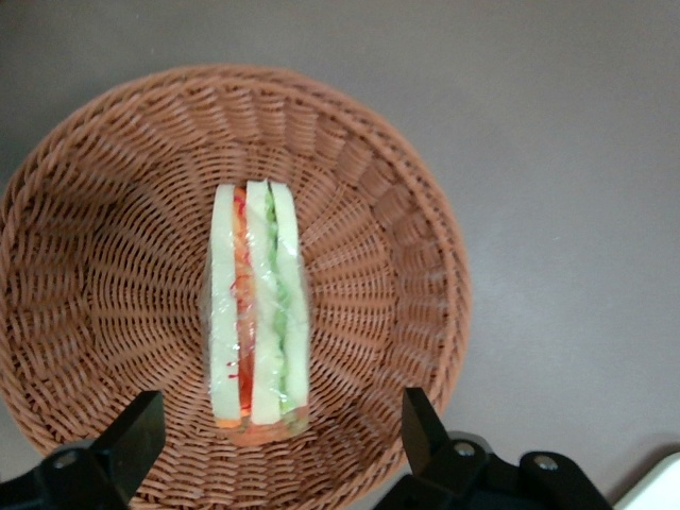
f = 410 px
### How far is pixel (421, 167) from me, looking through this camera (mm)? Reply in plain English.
Depth: 247 millimetres.

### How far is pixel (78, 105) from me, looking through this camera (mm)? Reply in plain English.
Depth: 280 millimetres.

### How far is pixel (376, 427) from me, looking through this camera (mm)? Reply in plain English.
Depth: 286 millimetres.

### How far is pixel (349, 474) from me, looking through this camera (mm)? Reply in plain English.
Depth: 276 millimetres.

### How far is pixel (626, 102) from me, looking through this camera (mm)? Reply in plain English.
Depth: 315 millimetres.

